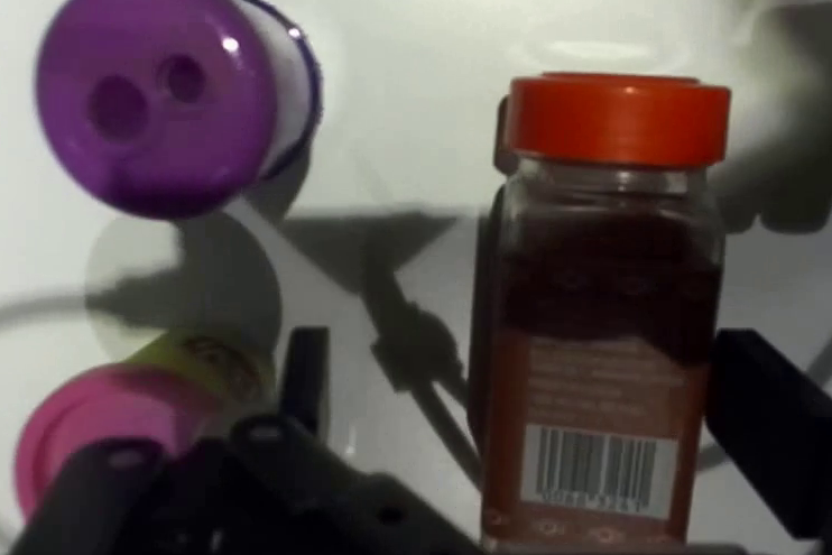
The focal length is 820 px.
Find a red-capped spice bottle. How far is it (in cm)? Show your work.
Location: (613, 231)
Edge pixels: (492, 310), (714, 321)
Span in pixels = √((714 - 492)² + (321 - 310)²) = 222 px
Real span ≈ 4.0 cm
Distance from the camera = focal length × real span / span in pixels = 820 × 4.0 / 222 = 14.8 cm
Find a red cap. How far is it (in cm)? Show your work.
Location: (583, 116)
Edge pixels: (507, 112), (726, 125)
Span in pixels = √((726 - 507)² + (125 - 112)²) = 219 px
Real span ≈ 3.9 cm
Distance from the camera = focal length × real span / span in pixels = 820 × 3.9 / 219 = 14.6 cm
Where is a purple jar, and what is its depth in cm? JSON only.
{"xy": [179, 80], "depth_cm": 14.5}
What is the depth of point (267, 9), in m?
0.191
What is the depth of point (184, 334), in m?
0.207
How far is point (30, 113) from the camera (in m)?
0.208
